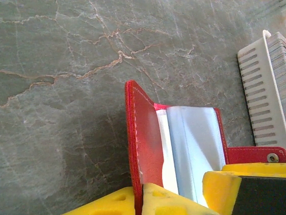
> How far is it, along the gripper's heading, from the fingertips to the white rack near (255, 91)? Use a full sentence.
Only counting the approach direction, the white rack near (255, 91) is forward of the fingertip plane by 18.6 centimeters.
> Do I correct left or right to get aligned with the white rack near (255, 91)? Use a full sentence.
Measured against the claw, the white rack near (255, 91) lies right.
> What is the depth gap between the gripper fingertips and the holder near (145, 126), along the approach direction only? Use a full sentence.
In the gripper's forward direction, the gap from the tips to the holder near (145, 126) measures 2.6 centimeters.
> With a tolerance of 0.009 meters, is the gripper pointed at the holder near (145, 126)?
no
